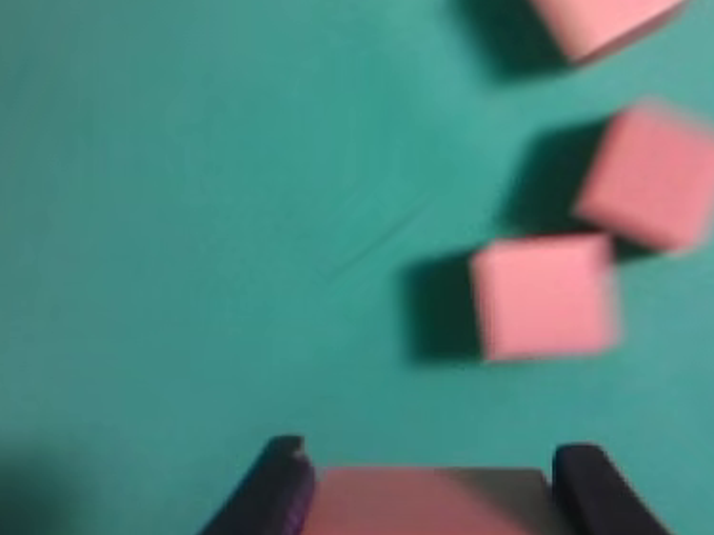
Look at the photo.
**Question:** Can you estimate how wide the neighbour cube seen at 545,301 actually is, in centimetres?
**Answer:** 3.4 centimetres

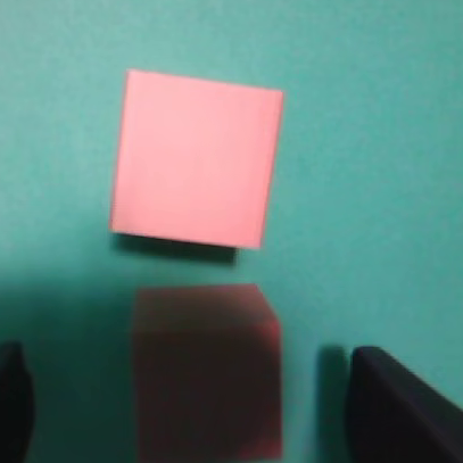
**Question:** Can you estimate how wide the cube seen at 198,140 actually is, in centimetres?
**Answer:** 3.0 centimetres

